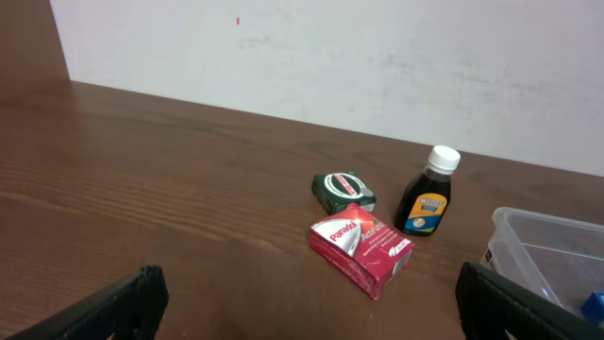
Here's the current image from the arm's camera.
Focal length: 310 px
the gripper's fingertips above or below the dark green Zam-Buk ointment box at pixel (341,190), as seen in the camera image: Below.
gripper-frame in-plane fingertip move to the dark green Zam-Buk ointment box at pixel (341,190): Right by 4.6 cm, down by 12.1 cm.
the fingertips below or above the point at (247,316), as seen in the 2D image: Above.
